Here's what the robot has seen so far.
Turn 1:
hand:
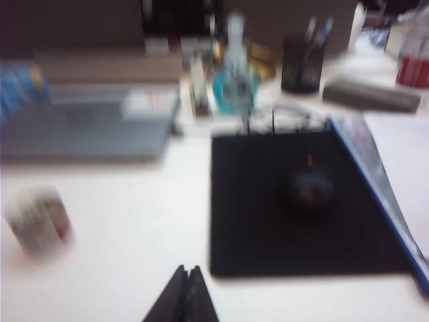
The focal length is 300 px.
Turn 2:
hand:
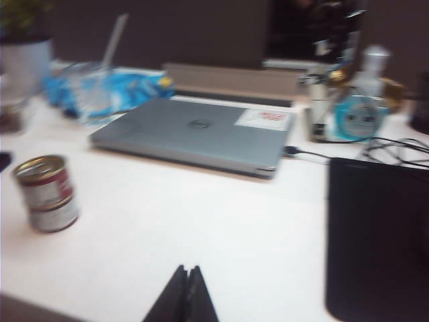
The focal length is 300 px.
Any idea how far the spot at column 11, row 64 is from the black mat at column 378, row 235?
84.2 cm
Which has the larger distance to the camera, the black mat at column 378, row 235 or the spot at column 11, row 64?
The spot at column 11, row 64
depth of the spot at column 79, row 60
99.5 cm
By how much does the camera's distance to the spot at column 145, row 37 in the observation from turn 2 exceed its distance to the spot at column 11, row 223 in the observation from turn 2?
51.0 cm
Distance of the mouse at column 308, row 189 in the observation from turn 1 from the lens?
34.3 cm
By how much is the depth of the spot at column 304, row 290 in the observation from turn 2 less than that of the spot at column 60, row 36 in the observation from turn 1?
49.8 cm
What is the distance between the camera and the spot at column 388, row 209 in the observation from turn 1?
33.2 cm
